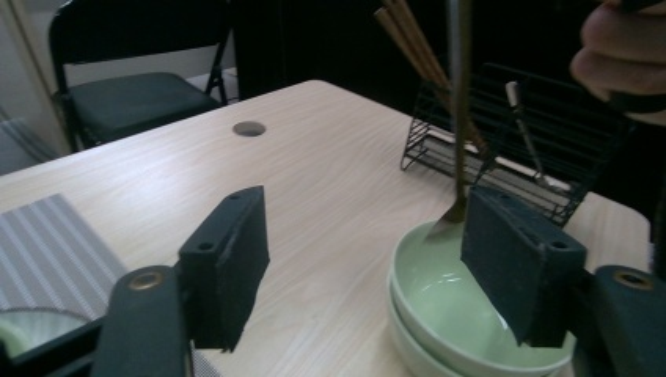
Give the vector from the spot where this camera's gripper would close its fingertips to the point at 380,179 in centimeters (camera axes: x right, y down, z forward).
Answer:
(5.3, -1.9, 33.9)

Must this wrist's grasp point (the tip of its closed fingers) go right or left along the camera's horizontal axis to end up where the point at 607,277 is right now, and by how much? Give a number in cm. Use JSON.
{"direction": "right", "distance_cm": 4.2}

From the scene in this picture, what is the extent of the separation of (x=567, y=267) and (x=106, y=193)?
16.74 inches

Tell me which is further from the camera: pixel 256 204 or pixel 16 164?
pixel 16 164

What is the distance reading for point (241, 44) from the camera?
148.6 centimetres

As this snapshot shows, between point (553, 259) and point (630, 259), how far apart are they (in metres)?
0.439

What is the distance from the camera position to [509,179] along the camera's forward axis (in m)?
0.474

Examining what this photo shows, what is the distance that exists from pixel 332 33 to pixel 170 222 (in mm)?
1238

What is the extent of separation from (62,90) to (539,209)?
3.337 feet

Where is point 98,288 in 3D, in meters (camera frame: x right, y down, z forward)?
(-0.196, 0.083, 0.281)

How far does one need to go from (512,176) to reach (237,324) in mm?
491

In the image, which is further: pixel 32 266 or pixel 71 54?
pixel 71 54

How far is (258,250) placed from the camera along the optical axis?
3.42 inches

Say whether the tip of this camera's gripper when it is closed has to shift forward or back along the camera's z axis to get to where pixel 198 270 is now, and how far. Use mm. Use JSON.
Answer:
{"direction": "back", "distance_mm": 49}

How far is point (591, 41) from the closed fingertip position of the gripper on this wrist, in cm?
13.2

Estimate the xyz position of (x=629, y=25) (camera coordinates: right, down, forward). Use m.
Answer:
(0.121, -0.066, 0.138)

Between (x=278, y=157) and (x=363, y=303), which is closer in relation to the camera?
(x=363, y=303)

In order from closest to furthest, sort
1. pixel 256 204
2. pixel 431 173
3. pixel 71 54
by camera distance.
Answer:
1. pixel 256 204
2. pixel 431 173
3. pixel 71 54

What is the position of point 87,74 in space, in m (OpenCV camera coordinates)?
(-0.976, -0.450, 1.336)

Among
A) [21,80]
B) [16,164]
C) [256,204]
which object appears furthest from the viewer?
[16,164]

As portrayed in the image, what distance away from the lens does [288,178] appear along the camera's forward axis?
0.431 metres

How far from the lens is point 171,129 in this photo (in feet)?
1.618

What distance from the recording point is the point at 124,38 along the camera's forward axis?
2.644 feet

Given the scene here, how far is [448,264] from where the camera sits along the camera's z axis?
0.923ft

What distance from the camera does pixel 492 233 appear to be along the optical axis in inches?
3.43

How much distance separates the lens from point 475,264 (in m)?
0.096

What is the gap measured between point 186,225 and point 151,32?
726 mm
